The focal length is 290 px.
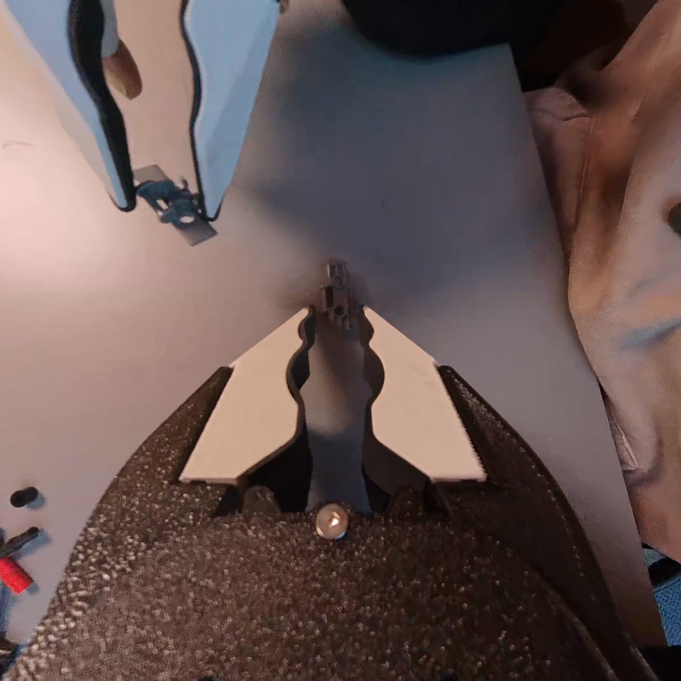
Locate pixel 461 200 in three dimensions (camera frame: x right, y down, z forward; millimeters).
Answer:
(75, -87, 178)

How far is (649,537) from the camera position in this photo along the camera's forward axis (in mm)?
207

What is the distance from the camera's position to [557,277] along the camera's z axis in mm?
181

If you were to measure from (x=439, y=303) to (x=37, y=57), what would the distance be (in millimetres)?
172

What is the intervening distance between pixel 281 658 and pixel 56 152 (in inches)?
8.82

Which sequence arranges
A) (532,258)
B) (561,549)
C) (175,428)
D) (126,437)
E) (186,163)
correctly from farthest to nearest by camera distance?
(532,258) → (186,163) → (126,437) → (175,428) → (561,549)

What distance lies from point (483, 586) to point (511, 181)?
0.717ft

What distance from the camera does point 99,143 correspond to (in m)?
0.084

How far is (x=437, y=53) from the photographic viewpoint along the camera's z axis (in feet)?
0.590

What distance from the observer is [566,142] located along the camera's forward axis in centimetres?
19.1

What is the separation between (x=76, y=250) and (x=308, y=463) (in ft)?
0.517

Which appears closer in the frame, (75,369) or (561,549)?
(561,549)

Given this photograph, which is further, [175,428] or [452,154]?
[452,154]

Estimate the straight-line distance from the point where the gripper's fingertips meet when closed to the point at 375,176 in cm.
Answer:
8.9

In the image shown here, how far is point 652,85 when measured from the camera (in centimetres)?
16.6

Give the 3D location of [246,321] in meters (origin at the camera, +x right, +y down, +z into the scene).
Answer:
(-0.050, -0.010, 0.151)

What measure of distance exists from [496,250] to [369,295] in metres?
0.087

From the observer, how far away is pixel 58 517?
0.419 feet

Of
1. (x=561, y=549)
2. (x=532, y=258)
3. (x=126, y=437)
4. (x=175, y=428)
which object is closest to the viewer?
(x=561, y=549)

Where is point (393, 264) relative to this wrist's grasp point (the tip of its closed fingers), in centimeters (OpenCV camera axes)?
(3.1, -3.0, 1.4)

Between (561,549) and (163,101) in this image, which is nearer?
(561,549)

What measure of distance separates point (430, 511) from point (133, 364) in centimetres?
14.6

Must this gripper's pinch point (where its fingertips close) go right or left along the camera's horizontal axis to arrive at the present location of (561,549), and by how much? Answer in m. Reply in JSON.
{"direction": "right", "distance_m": 0.040}

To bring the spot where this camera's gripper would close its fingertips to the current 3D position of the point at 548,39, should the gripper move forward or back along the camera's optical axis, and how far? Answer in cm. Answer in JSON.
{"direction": "forward", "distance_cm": 11.2}

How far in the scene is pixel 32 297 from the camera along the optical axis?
0.137 m

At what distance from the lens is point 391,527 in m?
0.051

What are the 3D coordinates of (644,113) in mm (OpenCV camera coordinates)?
(178, -133, 167)
